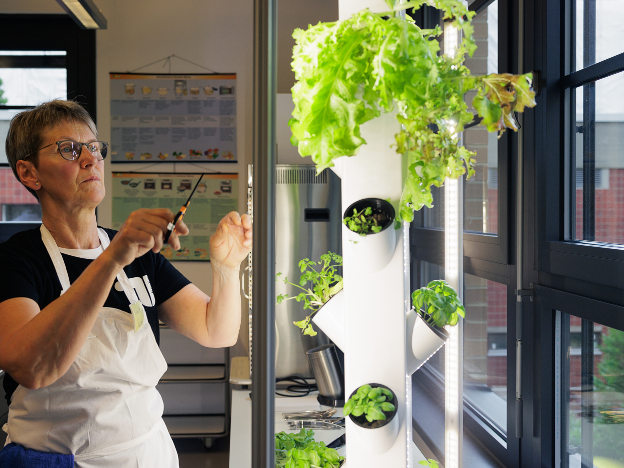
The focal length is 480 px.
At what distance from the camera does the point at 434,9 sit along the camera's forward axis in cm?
228

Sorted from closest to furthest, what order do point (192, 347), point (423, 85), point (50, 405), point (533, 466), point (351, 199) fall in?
point (423, 85) → point (351, 199) → point (50, 405) → point (533, 466) → point (192, 347)

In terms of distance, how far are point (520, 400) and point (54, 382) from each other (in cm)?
134

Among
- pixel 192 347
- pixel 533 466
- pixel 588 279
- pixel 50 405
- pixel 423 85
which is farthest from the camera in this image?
pixel 192 347

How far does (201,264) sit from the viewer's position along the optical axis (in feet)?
10.7

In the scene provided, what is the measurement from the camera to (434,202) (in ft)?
7.76

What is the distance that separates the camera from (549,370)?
145 cm

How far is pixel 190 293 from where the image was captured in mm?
1259

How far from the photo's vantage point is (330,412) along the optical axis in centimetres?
177

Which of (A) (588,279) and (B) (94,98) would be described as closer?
(A) (588,279)

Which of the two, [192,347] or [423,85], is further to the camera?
[192,347]

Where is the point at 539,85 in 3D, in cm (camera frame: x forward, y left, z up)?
(143, -67, 44)

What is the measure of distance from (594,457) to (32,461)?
1.41m

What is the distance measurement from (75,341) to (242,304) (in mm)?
2591

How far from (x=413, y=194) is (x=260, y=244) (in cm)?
29

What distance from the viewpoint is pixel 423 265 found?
2.51m

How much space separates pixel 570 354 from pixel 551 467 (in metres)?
0.35

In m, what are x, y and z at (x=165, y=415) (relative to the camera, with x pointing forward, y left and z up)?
(2.96, 0.92, -1.14)

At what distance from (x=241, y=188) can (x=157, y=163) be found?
59 centimetres

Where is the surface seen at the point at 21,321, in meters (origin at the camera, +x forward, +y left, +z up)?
(0.86, 0.53, -0.16)

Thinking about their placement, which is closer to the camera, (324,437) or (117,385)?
(117,385)

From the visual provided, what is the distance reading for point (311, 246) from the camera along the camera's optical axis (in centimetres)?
232

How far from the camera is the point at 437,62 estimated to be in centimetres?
71
